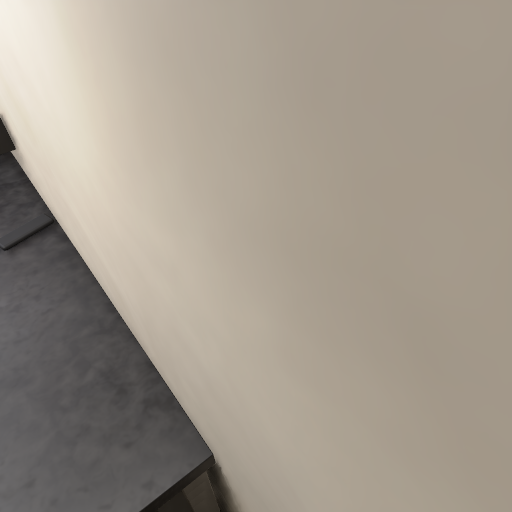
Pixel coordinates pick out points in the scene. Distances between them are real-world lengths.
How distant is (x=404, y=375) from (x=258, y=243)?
0.095 meters

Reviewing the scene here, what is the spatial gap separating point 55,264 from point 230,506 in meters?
0.831

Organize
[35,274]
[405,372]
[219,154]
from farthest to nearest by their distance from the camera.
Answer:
1. [35,274]
2. [219,154]
3. [405,372]

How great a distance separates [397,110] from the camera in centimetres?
10.9

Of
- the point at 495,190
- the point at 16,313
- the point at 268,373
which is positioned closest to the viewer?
the point at 495,190

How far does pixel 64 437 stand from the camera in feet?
2.738

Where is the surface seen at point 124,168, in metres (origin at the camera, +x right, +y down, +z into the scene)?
(-0.118, -0.079, 0.362)

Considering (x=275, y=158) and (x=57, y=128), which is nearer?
(x=275, y=158)

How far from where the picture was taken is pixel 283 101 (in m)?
0.145

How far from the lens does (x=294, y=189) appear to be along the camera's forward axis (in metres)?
0.165

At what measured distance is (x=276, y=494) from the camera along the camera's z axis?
1.574 ft

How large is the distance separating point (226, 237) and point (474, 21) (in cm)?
17.7

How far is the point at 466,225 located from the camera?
4.26 inches

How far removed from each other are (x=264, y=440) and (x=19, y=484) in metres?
0.644

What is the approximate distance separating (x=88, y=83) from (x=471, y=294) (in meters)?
0.331

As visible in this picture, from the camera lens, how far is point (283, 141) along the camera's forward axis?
156 millimetres

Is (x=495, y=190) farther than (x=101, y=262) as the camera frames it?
No

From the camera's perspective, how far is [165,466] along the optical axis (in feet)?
2.586

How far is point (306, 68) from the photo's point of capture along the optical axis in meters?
0.129

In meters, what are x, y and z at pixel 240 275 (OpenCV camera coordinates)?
(-0.010, 0.012, 0.255)

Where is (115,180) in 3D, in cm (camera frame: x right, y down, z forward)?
(-14.3, -7.7, 41.1)

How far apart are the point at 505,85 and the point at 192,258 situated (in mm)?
260

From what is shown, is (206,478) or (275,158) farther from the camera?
(206,478)
